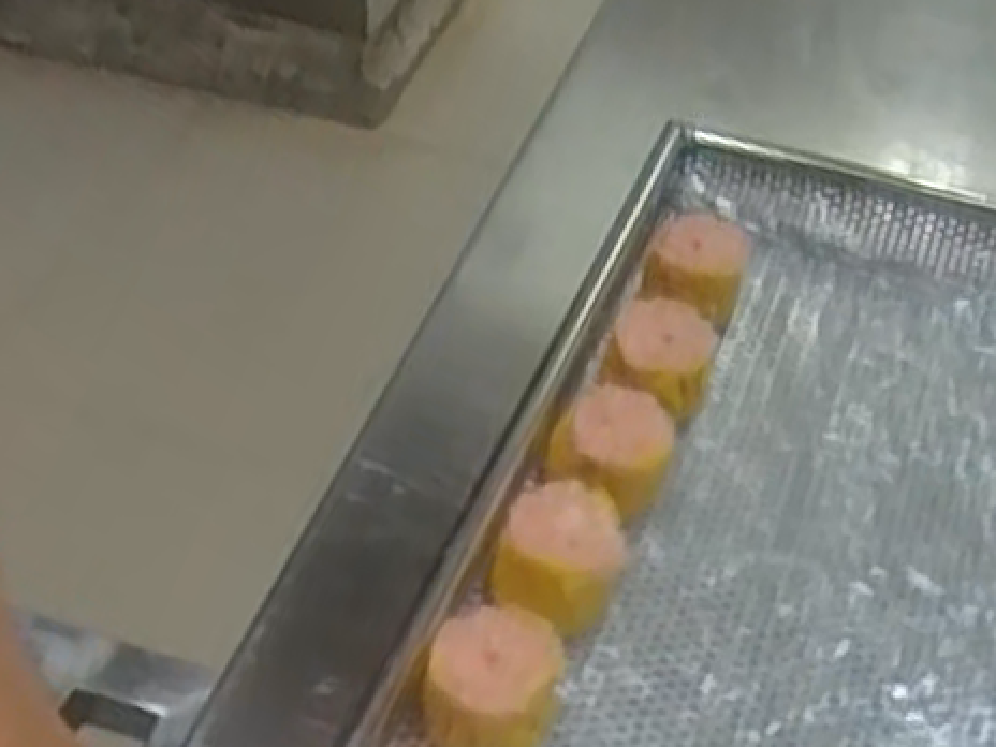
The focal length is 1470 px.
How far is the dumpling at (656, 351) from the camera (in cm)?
51.5
